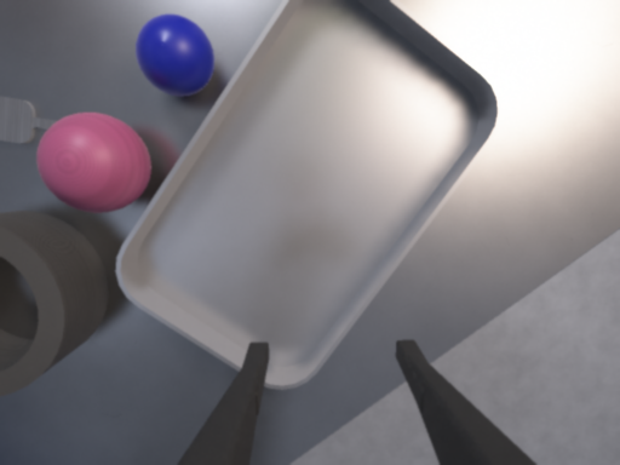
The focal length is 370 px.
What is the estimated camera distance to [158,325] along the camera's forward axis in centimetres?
25.9

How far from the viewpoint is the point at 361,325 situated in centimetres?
26.3

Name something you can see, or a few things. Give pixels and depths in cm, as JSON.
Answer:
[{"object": "tray", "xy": [309, 183], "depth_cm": 24.5}, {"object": "ball", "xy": [93, 162], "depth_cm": 19.0}, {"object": "key", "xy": [19, 120], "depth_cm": 23.4}]

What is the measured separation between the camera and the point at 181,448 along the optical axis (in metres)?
0.27

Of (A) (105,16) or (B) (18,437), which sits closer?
(A) (105,16)

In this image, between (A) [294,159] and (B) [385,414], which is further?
(B) [385,414]

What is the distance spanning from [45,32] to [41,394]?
0.24 meters

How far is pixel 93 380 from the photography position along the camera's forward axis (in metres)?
0.26

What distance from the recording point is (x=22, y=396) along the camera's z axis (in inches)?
10.40

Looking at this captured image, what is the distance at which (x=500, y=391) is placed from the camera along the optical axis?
115.8cm

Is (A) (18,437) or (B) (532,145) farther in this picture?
(A) (18,437)

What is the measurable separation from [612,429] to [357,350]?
55.92 inches

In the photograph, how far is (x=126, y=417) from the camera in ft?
0.88

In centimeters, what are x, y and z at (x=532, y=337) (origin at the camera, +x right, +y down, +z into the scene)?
(68.0, 32.0, 113.5)

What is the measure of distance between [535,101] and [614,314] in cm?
122.8

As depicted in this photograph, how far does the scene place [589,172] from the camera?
0.827 ft

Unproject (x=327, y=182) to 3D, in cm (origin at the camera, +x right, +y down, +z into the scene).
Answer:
(1.2, -3.3, 24.5)

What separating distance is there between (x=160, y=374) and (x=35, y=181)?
0.15 meters
